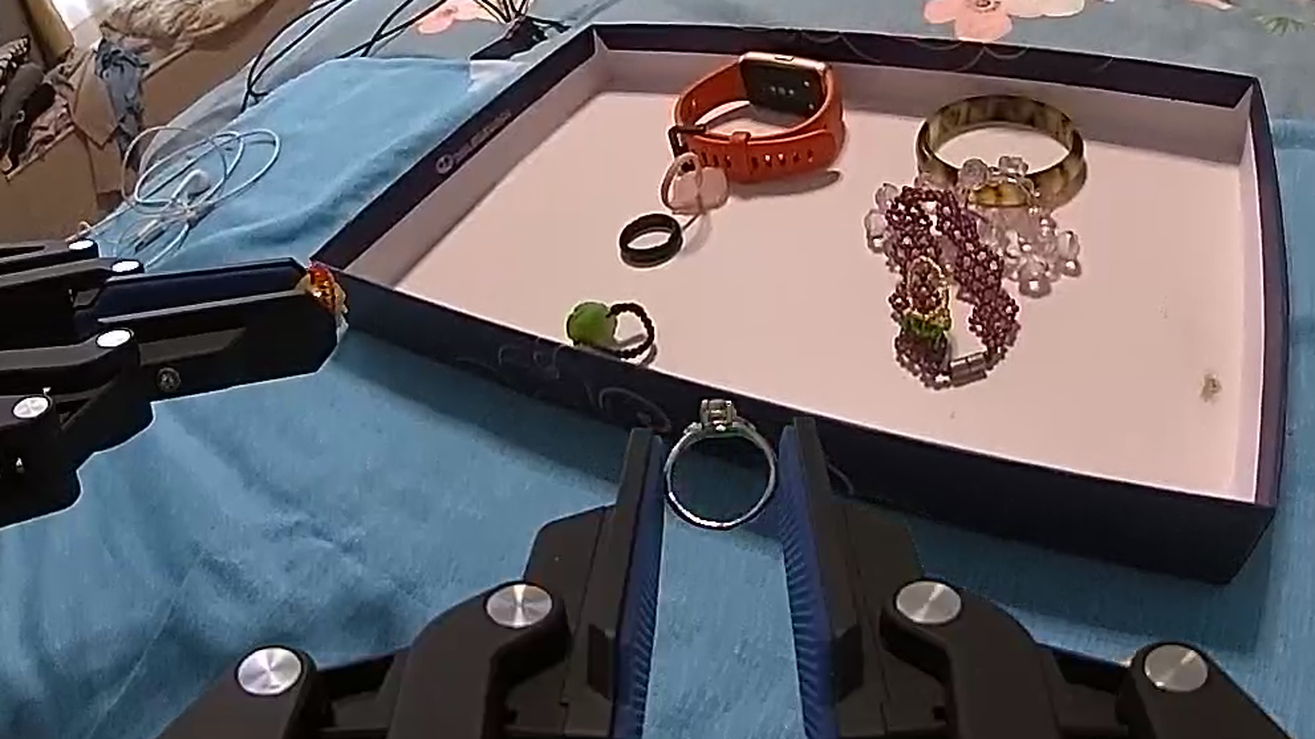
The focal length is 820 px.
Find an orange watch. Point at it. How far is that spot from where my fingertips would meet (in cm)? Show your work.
Where the fingertips would meet: pixel (722, 478), depth ≈ 12.9 cm
Orange watch: pixel (780, 85), depth ≈ 32.7 cm
Ahead = object depth - fingertip depth = 32.7 - 12.9 = 19.8 cm
Right of the fingertips ≈ 2.5 cm
Down from the fingertips ≈ -10.5 cm
Distance = √(ahead² + right² + down²) = √(19.8² + 2.5² + (-10.5)²) = 22.6 cm
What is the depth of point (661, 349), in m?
0.245
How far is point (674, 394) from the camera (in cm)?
19.5
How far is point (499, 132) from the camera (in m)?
0.340
